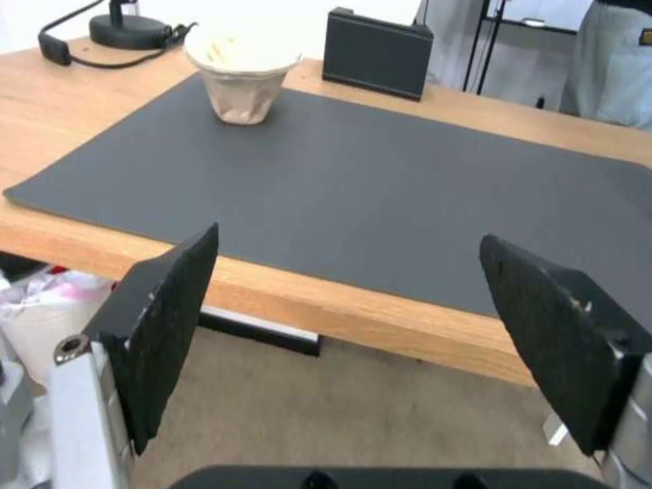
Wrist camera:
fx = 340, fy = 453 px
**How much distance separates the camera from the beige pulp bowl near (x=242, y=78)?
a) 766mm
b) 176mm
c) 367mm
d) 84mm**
c)

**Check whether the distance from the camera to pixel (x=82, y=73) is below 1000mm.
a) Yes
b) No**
a)

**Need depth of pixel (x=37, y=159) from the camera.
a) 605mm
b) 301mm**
b)

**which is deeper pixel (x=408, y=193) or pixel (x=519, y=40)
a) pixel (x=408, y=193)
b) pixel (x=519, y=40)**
b)

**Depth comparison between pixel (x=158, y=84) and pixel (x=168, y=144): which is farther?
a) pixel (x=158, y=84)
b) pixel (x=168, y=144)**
a)

